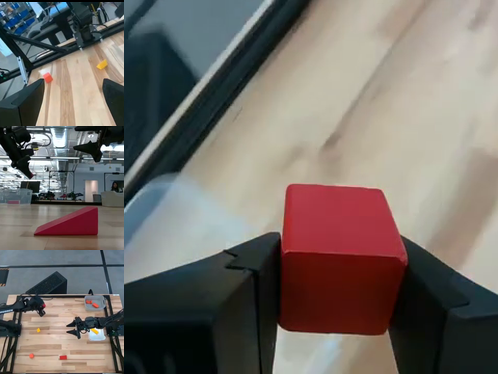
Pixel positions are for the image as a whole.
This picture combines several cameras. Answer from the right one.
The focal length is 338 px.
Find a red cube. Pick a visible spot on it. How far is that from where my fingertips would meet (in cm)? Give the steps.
Where the fingertips would meet: pixel (327, 249), depth ≈ 11.0 cm
Red cube: pixel (336, 258), depth ≈ 7.9 cm
Forward = object depth − fingertip depth = 7.9 − 11.0 = -3.1 cm
Right of the fingertips ≈ -0.1 cm
Down from the fingertips ≈ -0.3 cm
Straight-line distance = √(forward² + right² + down²) = √((-3.1)² + (-0.1)² + (-0.3)²) = 3.1 cm
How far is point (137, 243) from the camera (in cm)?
28.9
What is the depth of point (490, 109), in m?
0.265
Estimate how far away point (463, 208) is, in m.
0.246
